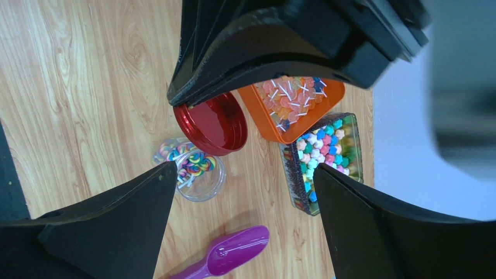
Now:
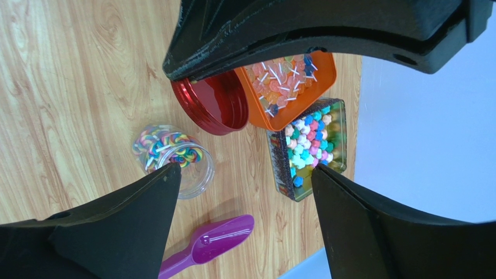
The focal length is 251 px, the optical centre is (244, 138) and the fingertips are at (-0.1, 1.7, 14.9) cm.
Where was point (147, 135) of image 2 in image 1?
[165, 146]
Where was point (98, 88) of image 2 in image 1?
[124, 106]
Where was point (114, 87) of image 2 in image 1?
[137, 105]
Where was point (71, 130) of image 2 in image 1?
[100, 143]
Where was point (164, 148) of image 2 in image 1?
[180, 156]
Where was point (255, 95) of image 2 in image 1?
[266, 111]
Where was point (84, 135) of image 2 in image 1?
[111, 148]
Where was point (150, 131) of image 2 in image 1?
[168, 143]
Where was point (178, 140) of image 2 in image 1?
[193, 148]
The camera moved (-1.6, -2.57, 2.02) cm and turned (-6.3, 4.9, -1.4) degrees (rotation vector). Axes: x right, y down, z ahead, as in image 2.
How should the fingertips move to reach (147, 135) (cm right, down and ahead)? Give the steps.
Match in image 1: (165, 146)
Lens distortion: small
Corrected for the turn = (165, 146) rotated by (6.3, -4.9, 1.4) degrees = (141, 116)
Disparity in y = 116 − 135 = -19 px
Pixels from centre = 116 − 138 = -22 px
Depth = (focal length × move down − pixels from centre × move ahead) ÷ disparity = (251 × (-2.57) − (-22) × 2.02) ÷ (-19) = (-645.07 − (-44.44)) ÷ (-19) = -600.63 ÷ (-19) = 31.6 cm
Right of the camera = (x − centre x) × depth ÷ focal length = (147 − 244) × 31.6 ÷ 251 = -12.2 cm
Down from the camera = (y − centre y) × depth ÷ focal length = (135 − 138) × 31.6 ÷ 251 = -0.4 cm
From the fingertips = (right, down, depth) − fingertips = (-12.2, -0.4, 31.6) − (-0.1, 1.7, 14.9) = (-12.1, -2.1, 16.7) cm
If I closed now, would that point be between the fingertips? no
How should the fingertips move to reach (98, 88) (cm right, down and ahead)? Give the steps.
Match in image 1: (124, 106)
Lens distortion: small
Corrected for the turn = (124, 106) rotated by (6.3, -4.9, 1.4) degrees = (95, 72)
Disparity in y = 72 − 88 = -16 px
Pixels from centre = 72 − 138 = -66 px
Depth = (focal length × move down − pixels from centre × move ahead) ÷ disparity = (251 × (-2.57) − (-66) × 2.02) ÷ (-16) = (-645.07 − (-133.32)) ÷ (-16) = -511.75 ÷ (-16) = 32.0 cm
Right of the camera ≈ -18.9 cm
Down from the camera ≈ -6.5 cm
From the fingertips = (right, down, depth) − fingertips = (-18.9, -6.5, 32.0) − (-0.1, 1.7, 14.9) = (-18.8, -8.2, 17.1) cm
If I closed now, would that point be between the fingertips? no
